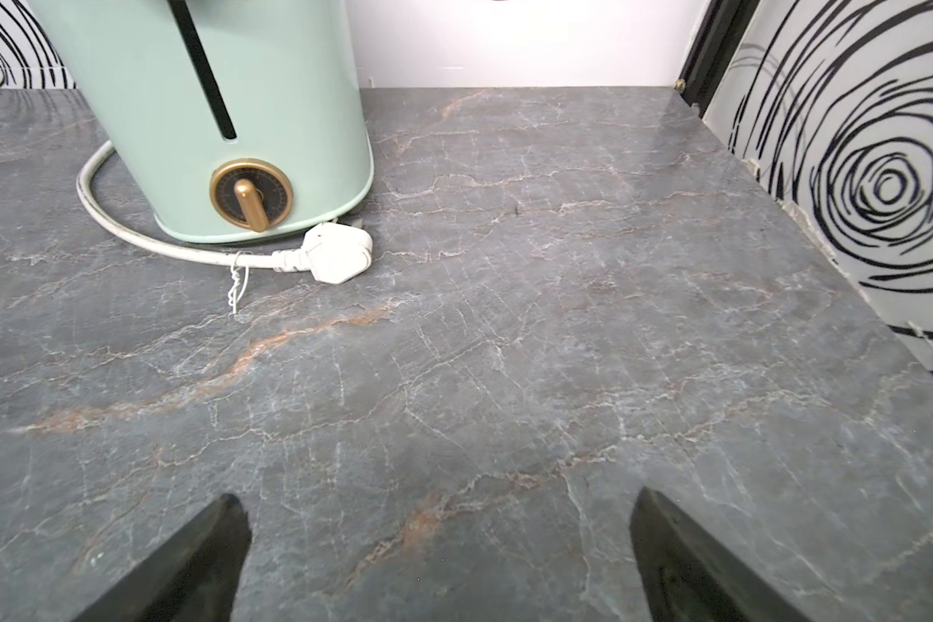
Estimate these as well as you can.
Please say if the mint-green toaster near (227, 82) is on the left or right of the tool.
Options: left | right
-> left
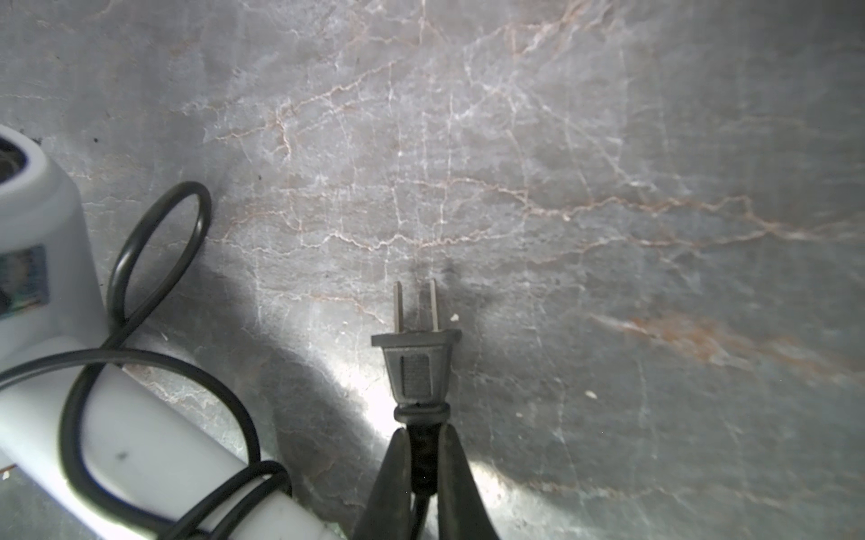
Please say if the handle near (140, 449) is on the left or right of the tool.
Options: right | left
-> left
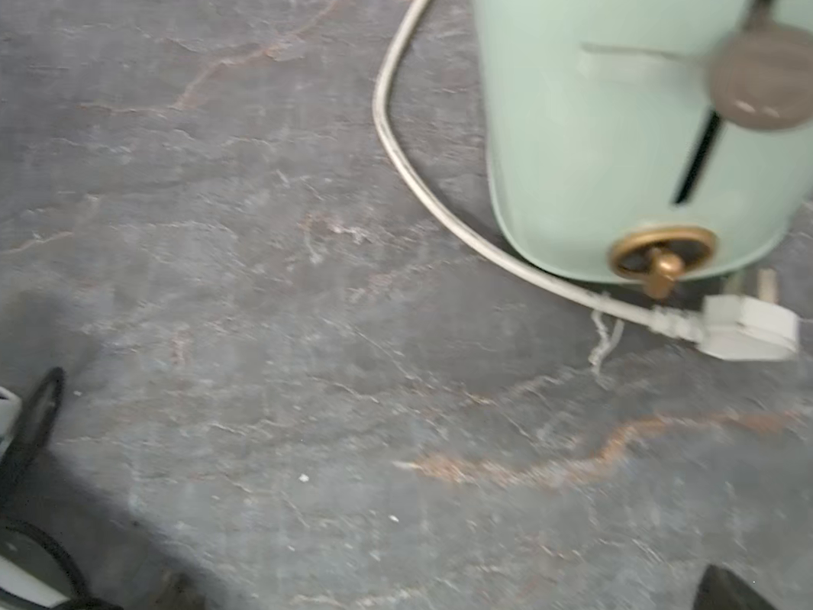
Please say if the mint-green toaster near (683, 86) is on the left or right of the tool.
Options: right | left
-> right
